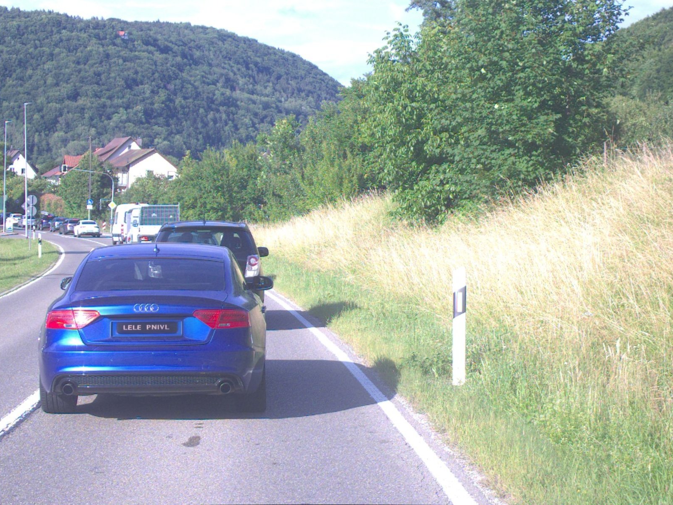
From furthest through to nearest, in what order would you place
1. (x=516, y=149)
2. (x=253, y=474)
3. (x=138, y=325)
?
(x=516, y=149) > (x=138, y=325) > (x=253, y=474)

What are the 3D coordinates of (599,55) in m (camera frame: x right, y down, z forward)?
(6.13, -4.57, 33.72)

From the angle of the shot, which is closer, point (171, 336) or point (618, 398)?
point (618, 398)

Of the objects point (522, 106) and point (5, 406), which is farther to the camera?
point (522, 106)

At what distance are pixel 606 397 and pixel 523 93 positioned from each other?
85.1 ft

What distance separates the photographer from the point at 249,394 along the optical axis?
1085cm

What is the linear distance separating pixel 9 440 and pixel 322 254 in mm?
30972

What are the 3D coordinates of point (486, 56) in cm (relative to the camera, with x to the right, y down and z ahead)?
(357, -462, 3435)

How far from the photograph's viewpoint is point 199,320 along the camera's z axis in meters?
10.8

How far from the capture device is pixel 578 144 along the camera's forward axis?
34.4 metres

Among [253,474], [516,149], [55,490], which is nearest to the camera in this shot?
[55,490]

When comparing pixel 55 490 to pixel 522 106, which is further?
pixel 522 106

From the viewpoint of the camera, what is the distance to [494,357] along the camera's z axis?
45.2 ft

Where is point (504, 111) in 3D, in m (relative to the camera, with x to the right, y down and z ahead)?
(3.97, -3.30, 34.08)

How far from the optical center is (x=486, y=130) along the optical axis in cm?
3544

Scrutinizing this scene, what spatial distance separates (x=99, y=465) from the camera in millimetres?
9310

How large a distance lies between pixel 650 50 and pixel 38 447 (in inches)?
1068

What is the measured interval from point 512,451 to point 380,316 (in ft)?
39.2

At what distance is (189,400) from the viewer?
10.9 metres

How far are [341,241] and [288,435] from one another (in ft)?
100

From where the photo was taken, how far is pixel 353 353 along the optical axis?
57.5 feet

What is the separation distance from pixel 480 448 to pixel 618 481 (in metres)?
1.90

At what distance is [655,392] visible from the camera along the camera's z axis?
10.8 meters
